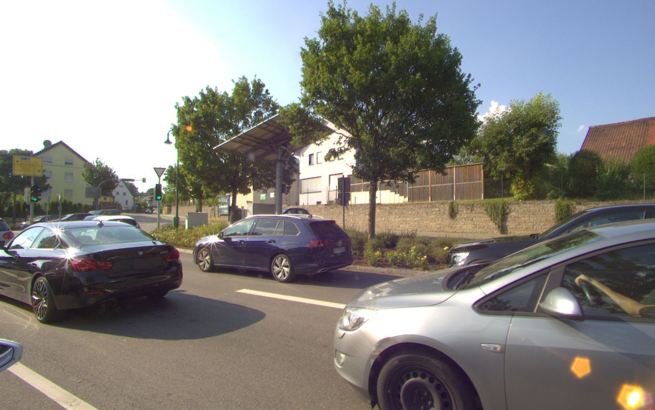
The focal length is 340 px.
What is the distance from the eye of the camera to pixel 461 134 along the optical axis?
9.19m

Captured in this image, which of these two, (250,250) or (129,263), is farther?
(250,250)

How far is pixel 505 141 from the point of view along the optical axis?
19826mm

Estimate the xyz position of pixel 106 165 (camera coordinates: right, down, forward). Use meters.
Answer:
(-34.57, -5.94, 54.02)

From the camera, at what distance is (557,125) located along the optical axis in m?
21.6

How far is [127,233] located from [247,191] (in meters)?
13.7

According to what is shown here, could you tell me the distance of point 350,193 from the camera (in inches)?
562

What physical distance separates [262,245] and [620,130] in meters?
41.9

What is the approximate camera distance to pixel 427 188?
27447 millimetres

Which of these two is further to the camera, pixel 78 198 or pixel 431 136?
pixel 78 198

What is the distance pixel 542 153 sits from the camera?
20731 millimetres

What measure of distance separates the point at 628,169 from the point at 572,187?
2582 mm

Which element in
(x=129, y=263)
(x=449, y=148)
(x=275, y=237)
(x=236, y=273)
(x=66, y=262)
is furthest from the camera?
(x=449, y=148)

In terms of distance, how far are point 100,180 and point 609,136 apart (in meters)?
67.0

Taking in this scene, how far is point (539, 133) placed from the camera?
19999mm

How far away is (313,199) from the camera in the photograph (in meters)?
42.3

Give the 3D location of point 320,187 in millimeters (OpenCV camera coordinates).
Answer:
(-888, -2059, 41714)

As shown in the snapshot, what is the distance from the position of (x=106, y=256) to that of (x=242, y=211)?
4371 cm

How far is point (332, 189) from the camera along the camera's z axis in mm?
40173

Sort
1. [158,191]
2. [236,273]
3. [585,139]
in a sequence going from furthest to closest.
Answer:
1. [585,139]
2. [158,191]
3. [236,273]

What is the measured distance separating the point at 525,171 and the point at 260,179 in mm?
16937

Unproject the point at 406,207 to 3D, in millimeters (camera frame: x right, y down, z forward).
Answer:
(6033, 214, 26226)

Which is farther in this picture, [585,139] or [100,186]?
[100,186]
